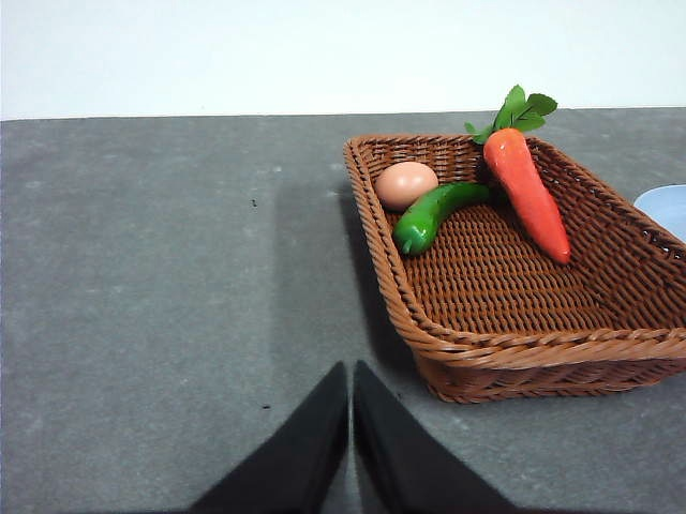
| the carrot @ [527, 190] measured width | 29 millimeters |
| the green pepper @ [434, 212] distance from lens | 383 millimeters |
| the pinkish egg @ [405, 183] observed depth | 419 millimeters |
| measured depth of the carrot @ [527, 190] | 403 millimeters |
